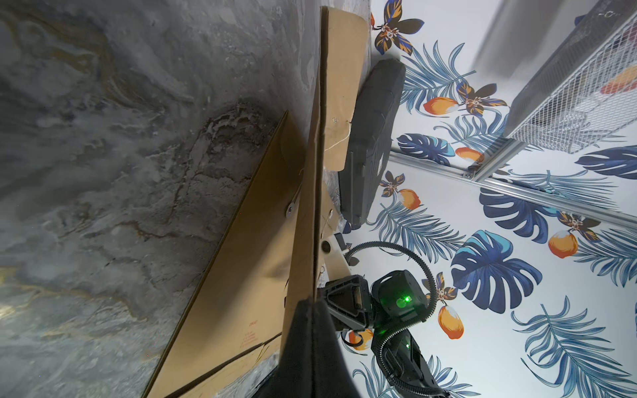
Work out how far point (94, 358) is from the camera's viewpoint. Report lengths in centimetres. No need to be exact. ~15cm.
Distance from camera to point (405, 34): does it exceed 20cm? Yes.
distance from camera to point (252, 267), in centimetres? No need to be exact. ~30cm.
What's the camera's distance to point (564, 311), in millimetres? ~691mm.
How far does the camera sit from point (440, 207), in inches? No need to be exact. ~35in.
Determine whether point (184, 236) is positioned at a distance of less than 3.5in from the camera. No.
